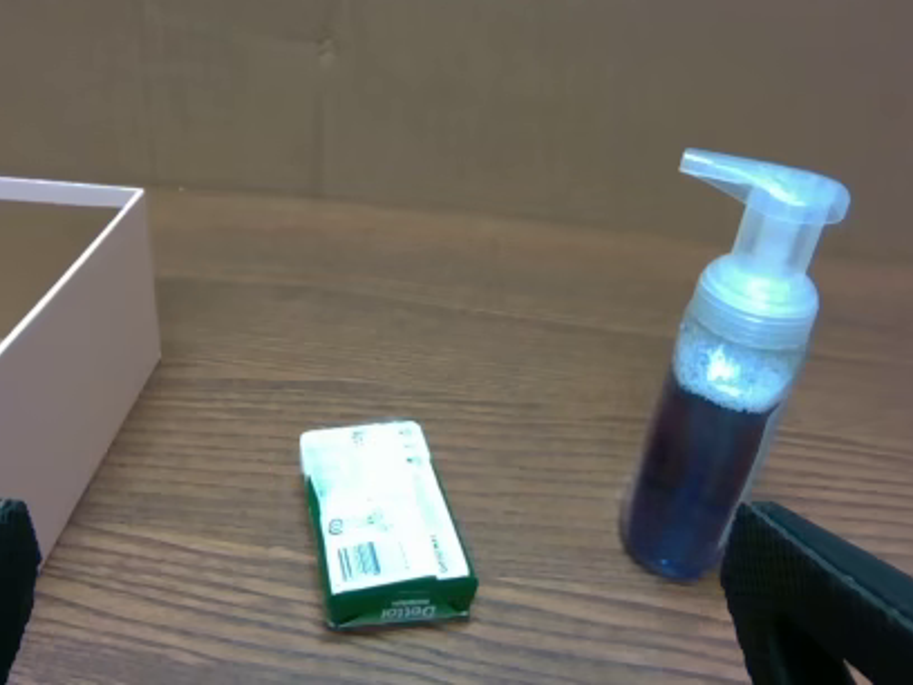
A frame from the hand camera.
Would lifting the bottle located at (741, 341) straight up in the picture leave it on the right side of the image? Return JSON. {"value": "yes"}
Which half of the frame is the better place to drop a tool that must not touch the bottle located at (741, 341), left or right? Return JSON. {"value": "left"}
